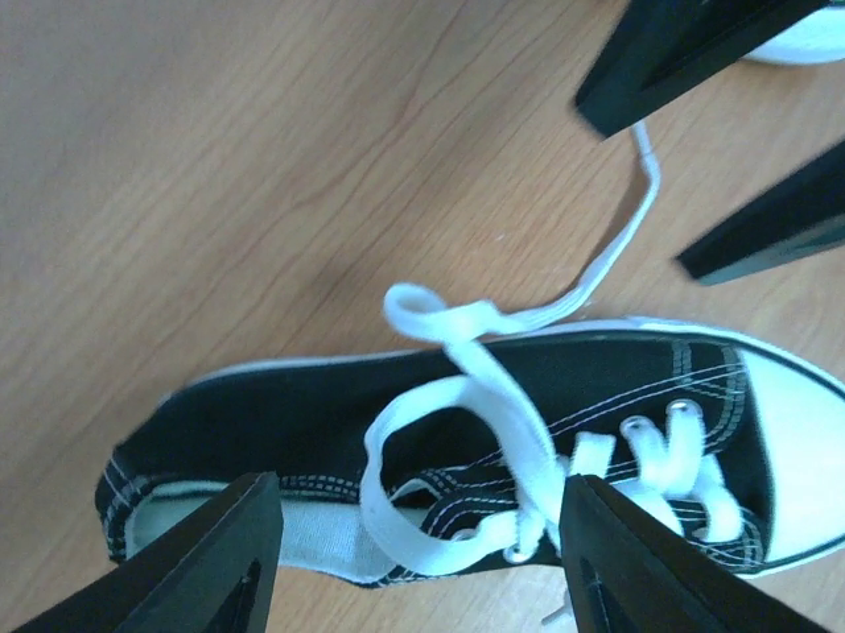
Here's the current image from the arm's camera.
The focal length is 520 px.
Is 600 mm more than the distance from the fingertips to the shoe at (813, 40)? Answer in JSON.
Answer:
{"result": true}
